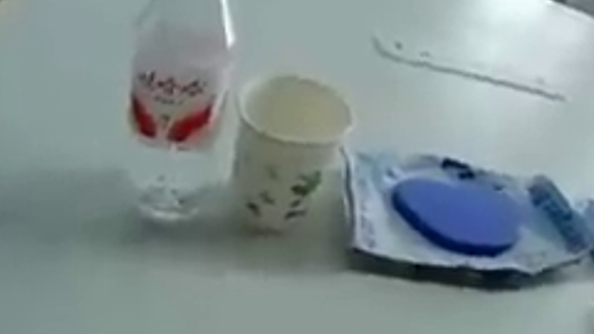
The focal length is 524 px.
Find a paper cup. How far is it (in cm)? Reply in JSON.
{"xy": [290, 147], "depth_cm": 27.6}
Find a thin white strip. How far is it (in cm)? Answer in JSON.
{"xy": [469, 65], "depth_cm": 66.1}
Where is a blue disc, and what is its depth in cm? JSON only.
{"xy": [456, 216], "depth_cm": 37.8}
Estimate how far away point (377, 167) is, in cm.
40.6
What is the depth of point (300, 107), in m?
0.33
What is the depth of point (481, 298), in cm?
34.4
